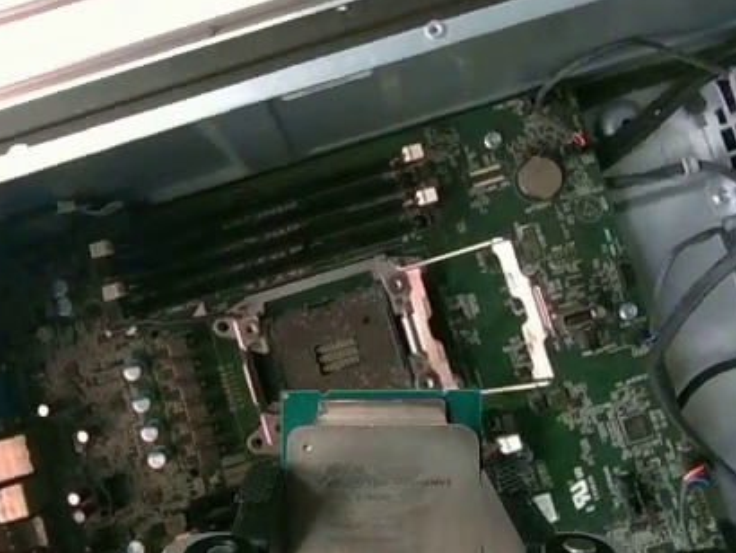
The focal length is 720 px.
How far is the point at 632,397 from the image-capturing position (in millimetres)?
336

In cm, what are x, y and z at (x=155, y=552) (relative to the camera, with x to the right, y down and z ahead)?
(-9.7, 12.5, 32.9)

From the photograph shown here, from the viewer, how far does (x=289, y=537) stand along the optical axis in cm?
15.9

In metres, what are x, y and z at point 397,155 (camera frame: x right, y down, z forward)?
(0.014, -0.056, 0.329)

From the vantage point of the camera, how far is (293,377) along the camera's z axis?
0.330 m

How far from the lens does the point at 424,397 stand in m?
0.170

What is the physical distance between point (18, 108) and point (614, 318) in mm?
265

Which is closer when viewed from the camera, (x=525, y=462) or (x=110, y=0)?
(x=525, y=462)

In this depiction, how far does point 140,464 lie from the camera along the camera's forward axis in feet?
1.086

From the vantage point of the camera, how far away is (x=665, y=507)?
1.102 feet

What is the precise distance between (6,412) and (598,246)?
28.3cm

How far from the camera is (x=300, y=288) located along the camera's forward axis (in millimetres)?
332

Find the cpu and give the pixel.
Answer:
[381,512]

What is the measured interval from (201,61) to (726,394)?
293 mm

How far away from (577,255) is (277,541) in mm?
234

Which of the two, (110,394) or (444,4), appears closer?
(444,4)

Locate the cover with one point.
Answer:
(528, 315)

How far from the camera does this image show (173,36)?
356 millimetres
